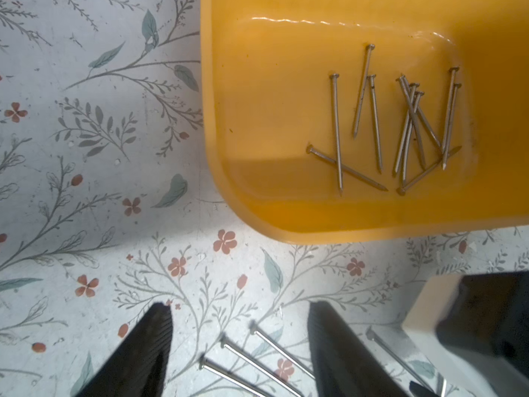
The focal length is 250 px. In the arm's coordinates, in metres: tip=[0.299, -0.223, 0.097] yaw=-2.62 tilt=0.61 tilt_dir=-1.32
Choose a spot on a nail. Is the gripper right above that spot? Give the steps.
Nail: pixel (350, 171)
Where the gripper would land: (215, 263)
Gap right in the picture ≈ 0.103 m
Gap up in the picture ≈ 0.062 m
Picture right, in the arm's axes = (cos(yaw), sin(yaw)) = (cos(-2.62), sin(-2.62)) = (-0.867, -0.498)
Picture up, in the arm's axes = (-sin(yaw), cos(yaw)) = (0.498, -0.867)
Move = gap right × picture right + gap up × picture up = 0.103 × (-0.867, -0.498) + 0.062 × (0.498, -0.867) = (-0.058, -0.105) m
Target = tip + move = (0.299, -0.223) + (-0.058, -0.105) = (0.241, -0.328) m
Length of the move = √((-0.058)² + (-0.105)²) = 0.120 m
Lined up (within 0.02 m)? 0.120 ≥ 0.02, so no
